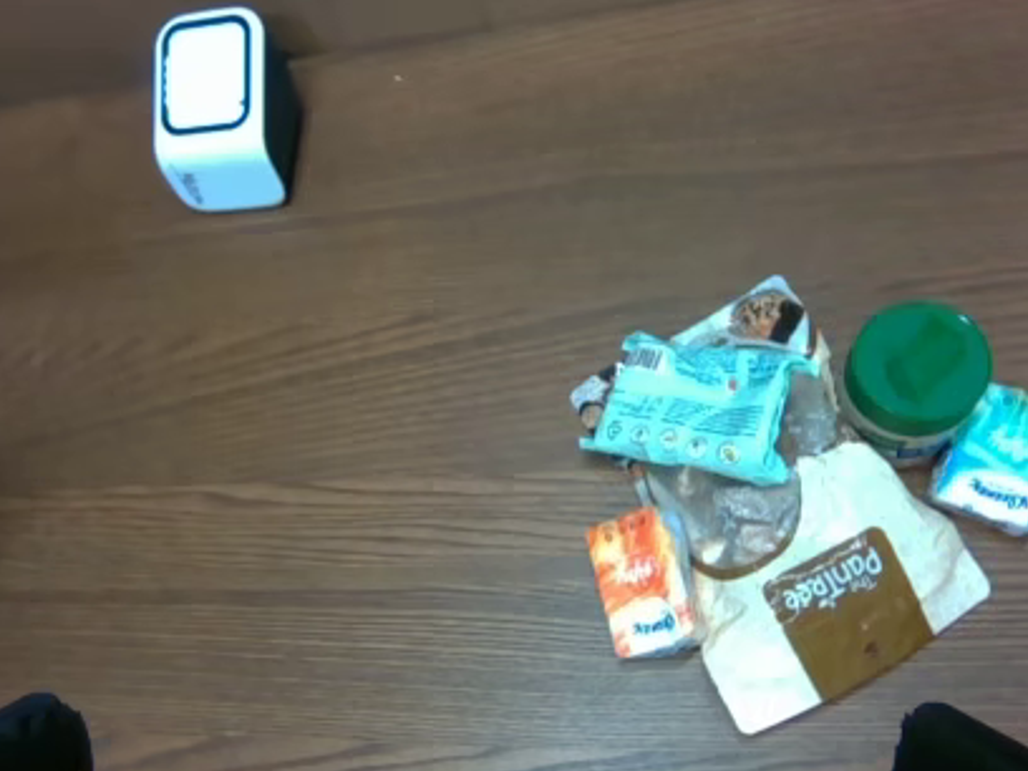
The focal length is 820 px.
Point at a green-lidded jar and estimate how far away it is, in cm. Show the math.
Position in the image: (920, 366)
Edge pixels: (867, 442), (957, 314)
Size in pixels = sqrt((957 - 867)**2 + (442 - 314)**2) = 156 px
Real size ~ 7.6 cm
Depth = focal length * real size / size in pixels = 820 * 7.6 / 156 = 39.9 cm
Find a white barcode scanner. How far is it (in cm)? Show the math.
Position in the image: (225, 91)
Edge pixels: (154, 109), (298, 109)
Size in pixels = 298 - 154 = 144 px
Real size ~ 10.5 cm
Depth = focal length * real size / size in pixels = 820 * 10.5 / 144 = 59.8 cm
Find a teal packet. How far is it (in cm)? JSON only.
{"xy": [696, 404], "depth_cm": 45.3}
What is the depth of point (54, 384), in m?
0.62
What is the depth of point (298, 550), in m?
0.53
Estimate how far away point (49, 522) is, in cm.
58.3
